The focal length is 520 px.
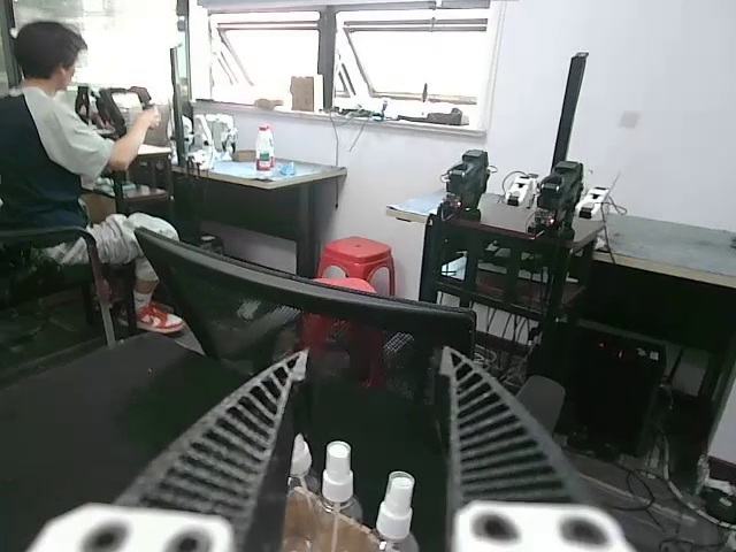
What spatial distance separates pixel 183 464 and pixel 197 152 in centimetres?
237.4

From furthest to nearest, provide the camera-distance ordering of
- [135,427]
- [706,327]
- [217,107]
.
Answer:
[217,107], [706,327], [135,427]

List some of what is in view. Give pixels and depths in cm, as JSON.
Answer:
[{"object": "boxed bottles", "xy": [337, 466], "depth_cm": 33.7}]

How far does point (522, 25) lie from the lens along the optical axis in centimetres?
172.1

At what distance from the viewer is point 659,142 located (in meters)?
1.559

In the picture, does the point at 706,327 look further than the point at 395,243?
No

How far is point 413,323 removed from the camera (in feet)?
1.733

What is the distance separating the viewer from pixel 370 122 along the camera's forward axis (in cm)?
216.2

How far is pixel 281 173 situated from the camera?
2131 mm

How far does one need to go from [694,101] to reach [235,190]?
191.6cm

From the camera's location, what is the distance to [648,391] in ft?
5.005

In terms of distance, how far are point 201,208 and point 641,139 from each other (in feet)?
5.998

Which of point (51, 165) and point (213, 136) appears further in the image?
point (213, 136)

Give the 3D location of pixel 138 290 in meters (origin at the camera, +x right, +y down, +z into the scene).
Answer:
(-0.838, 0.079, 1.966)

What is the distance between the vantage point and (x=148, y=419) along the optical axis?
611 millimetres

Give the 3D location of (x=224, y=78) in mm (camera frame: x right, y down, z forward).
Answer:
(-689, -968, 2643)

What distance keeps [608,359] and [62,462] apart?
1.470 m

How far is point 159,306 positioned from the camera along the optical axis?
2050mm
